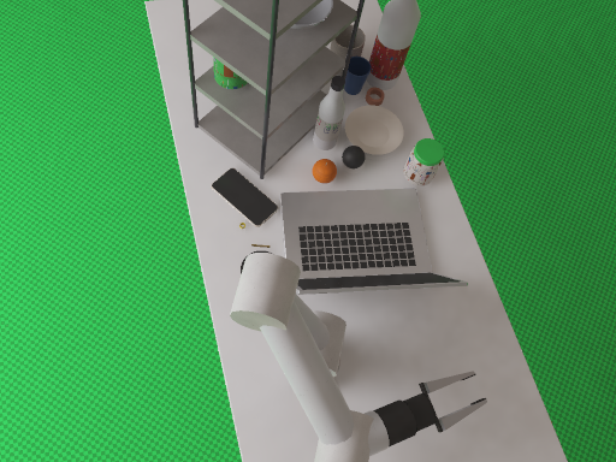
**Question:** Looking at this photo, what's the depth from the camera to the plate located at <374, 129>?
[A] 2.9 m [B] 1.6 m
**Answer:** [B]

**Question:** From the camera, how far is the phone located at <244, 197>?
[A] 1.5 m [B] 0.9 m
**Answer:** [A]

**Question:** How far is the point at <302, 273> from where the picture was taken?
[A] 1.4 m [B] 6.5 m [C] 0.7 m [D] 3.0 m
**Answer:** [A]

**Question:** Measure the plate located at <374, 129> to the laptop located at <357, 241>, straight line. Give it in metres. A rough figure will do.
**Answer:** 0.3 m

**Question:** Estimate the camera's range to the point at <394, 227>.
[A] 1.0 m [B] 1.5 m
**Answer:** [B]

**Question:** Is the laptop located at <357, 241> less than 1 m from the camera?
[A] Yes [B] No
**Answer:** [B]

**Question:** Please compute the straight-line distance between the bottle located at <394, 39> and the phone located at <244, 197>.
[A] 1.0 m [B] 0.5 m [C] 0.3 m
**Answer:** [B]

